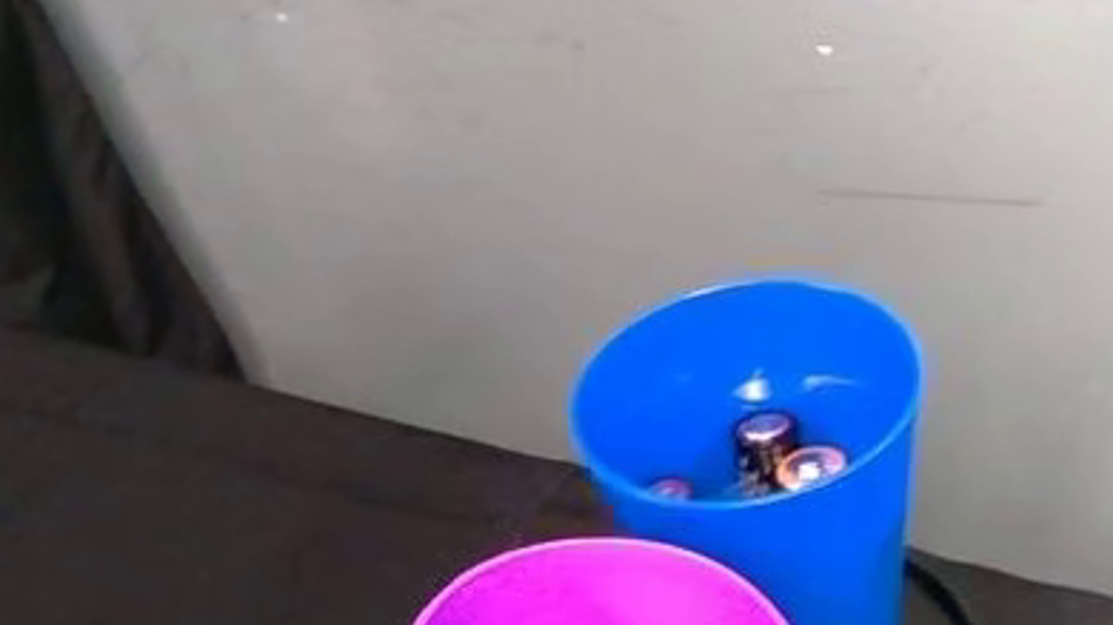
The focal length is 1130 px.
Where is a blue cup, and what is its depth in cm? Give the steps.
Location: (811, 352)
Opposite edges: (644, 314), (903, 555)
Size in the image = √((903 − 644)² + (555 − 314)²) = 354 px
Actual size ≈ 6.9 cm
Distance = focal length × actual size ÷ size in the image = 1130 × 6.9 ÷ 354 = 22.0 cm
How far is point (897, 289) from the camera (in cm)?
68.7
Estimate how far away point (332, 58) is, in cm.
81.8
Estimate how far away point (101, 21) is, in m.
0.936
